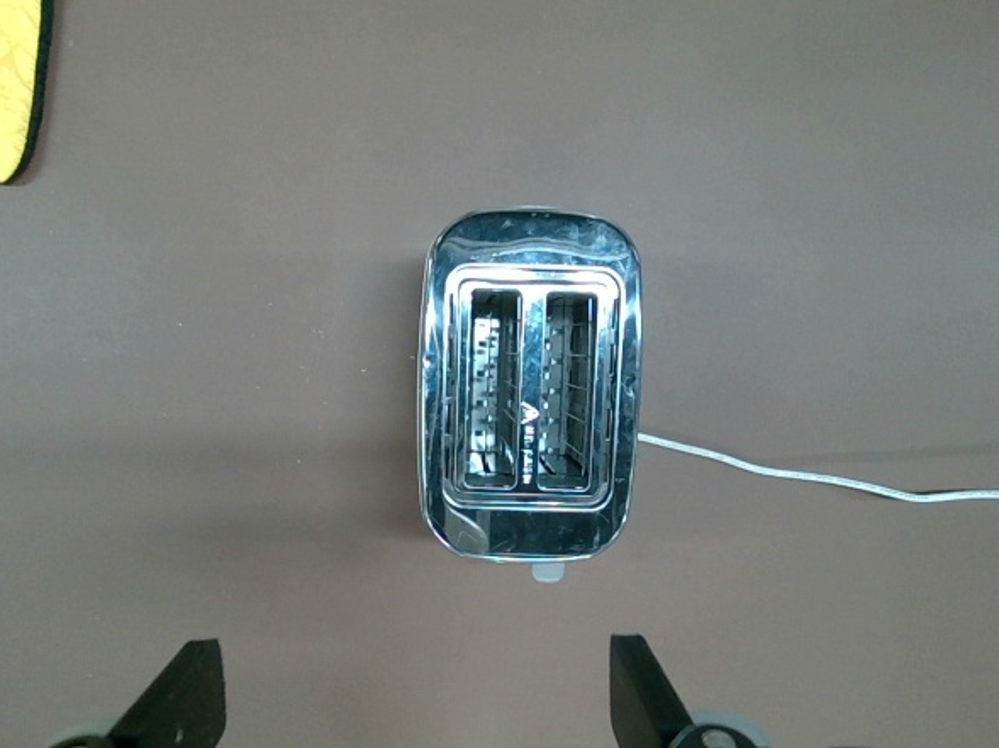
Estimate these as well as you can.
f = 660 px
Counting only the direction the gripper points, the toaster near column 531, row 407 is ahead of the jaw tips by 33 cm.
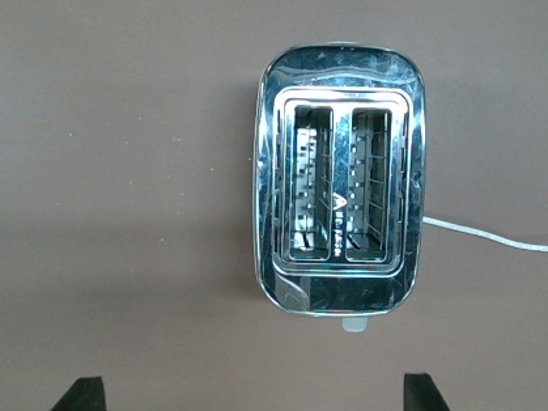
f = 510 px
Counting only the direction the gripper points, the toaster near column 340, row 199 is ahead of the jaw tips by 32 cm.
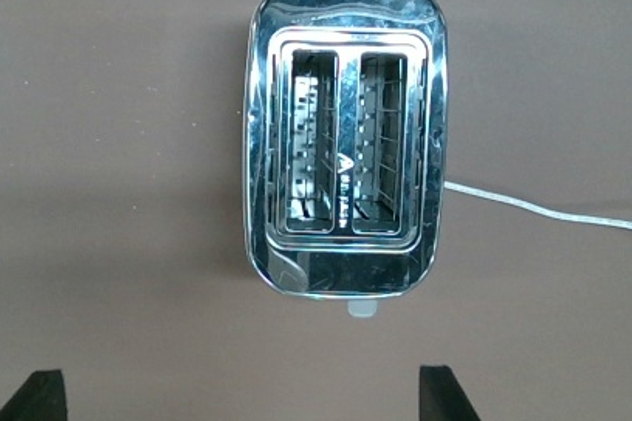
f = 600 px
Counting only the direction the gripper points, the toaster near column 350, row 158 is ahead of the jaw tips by 32 cm.
